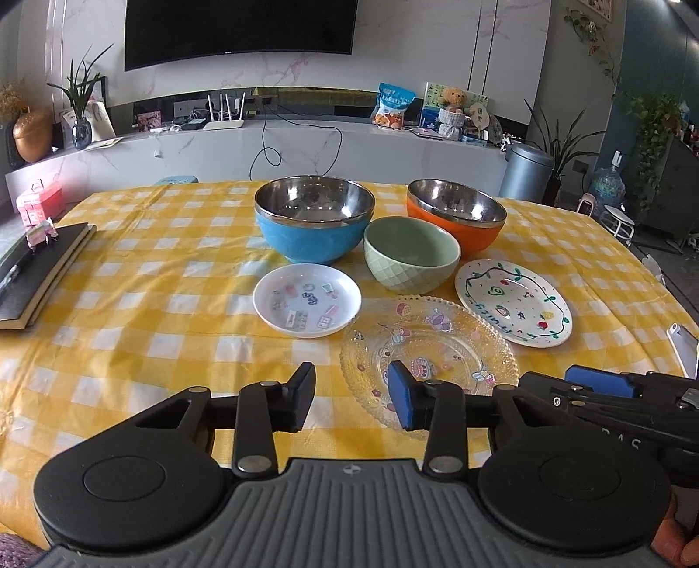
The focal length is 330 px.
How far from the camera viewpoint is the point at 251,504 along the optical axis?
47mm

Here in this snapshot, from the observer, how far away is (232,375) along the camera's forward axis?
0.752ft

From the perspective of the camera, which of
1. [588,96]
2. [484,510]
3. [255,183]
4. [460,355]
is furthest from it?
[588,96]

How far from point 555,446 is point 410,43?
72.51 inches

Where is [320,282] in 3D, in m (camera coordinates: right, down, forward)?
(-0.029, -0.010, 0.323)

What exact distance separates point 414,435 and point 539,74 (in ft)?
7.119

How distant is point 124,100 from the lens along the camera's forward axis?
49.85 inches

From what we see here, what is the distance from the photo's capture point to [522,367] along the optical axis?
0.261 meters

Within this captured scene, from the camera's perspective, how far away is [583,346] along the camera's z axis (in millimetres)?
288

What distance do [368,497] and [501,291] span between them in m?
0.336

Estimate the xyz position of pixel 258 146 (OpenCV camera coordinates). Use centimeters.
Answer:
(-42.7, -68.2, 137.2)

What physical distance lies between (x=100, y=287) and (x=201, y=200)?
0.229 m

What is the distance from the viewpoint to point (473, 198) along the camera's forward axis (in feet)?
1.322

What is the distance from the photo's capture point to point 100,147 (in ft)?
3.916

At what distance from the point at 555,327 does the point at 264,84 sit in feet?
5.557

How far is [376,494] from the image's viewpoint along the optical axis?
0.052 meters

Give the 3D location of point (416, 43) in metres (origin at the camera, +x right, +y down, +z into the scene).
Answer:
(0.347, -1.293, 1.309)

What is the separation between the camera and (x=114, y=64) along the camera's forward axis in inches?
43.07

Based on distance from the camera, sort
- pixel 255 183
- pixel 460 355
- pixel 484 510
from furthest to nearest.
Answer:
pixel 255 183
pixel 460 355
pixel 484 510

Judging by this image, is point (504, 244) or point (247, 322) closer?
point (247, 322)

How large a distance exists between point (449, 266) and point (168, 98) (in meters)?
1.830

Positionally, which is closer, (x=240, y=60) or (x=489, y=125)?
(x=240, y=60)

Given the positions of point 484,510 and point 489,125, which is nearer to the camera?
point 484,510
